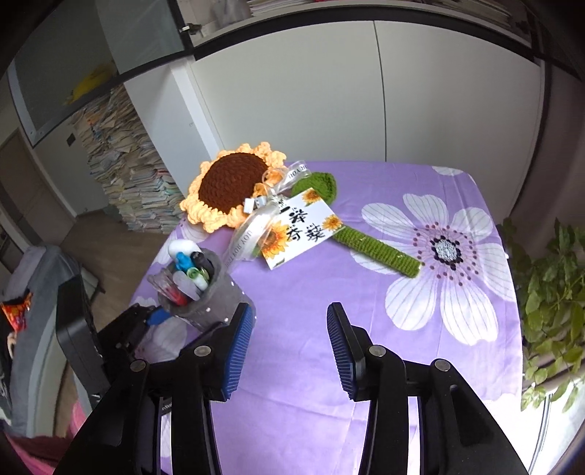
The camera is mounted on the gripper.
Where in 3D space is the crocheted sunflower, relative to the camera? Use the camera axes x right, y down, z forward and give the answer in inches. (-3.8, -4.6, 13.6)
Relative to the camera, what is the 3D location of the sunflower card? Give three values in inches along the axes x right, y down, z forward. (0.8, -1.5, 12.0)
